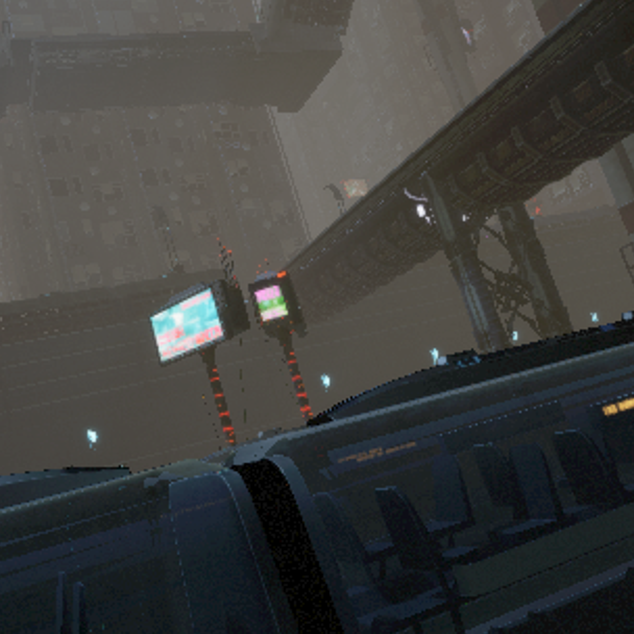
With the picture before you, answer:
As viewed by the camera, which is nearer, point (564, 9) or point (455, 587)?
point (455, 587)

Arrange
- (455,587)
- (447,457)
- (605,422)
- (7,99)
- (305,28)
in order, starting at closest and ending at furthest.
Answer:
(455,587), (605,422), (447,457), (7,99), (305,28)

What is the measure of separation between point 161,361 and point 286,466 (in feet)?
44.5

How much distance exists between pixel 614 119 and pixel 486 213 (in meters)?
5.57

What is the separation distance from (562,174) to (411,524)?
56.3 feet

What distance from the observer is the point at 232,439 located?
1763cm

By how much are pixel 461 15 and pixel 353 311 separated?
161 feet

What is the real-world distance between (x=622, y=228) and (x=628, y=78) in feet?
106

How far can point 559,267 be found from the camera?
42140mm

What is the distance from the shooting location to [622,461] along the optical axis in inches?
354

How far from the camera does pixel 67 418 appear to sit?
2704 cm

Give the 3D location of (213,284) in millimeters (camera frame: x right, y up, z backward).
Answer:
(-2755, 843, -17175)

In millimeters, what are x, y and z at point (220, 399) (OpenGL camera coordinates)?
(-2684, -2221, -17797)

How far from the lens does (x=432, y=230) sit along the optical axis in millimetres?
22928

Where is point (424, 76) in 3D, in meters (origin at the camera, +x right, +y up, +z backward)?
(11.10, 26.28, -75.94)

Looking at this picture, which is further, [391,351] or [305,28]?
[305,28]

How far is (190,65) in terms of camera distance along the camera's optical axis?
3664cm

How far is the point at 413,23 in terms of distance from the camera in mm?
79599

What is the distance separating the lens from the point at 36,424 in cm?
2635

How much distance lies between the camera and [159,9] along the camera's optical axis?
4871cm

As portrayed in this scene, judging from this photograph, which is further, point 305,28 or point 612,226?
point 612,226

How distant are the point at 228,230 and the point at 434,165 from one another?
26.3 meters

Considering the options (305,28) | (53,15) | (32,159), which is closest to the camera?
(305,28)
